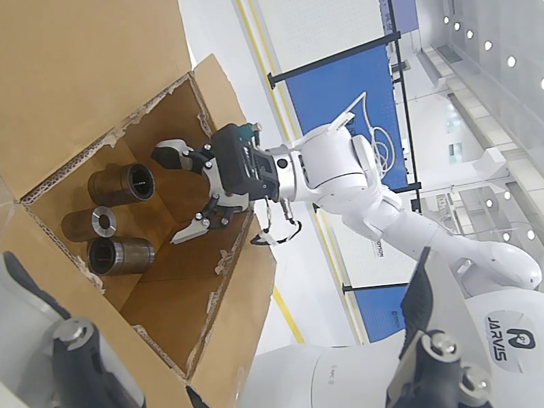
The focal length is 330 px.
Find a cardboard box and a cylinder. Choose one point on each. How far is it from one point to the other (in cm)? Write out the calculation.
Cardboard box: at (63, 64), depth ~ 21.6 cm
Cylinder: at (127, 184), depth ~ 40.9 cm
Difference across the image ~ 6.2 cm
Depth difference = 40.9 - 21.6 = 19.3 cm
Straight-line distance = sqrt(difference across the image**2 + depth difference**2) = sqrt(6.2**2 + 19.3**2) = 20.3 cm
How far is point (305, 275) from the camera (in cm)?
311.1
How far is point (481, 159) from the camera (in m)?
6.014
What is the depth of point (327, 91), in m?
2.910
